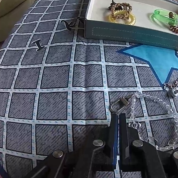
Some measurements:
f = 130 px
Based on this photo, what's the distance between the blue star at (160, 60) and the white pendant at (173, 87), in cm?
5.2 centimeters.
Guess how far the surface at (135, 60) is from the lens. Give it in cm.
17.8 centimeters.
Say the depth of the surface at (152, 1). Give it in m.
0.284 meters.
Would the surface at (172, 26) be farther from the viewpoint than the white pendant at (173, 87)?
Yes.
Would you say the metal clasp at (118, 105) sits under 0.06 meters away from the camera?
No.
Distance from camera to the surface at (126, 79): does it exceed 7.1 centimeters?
Yes.
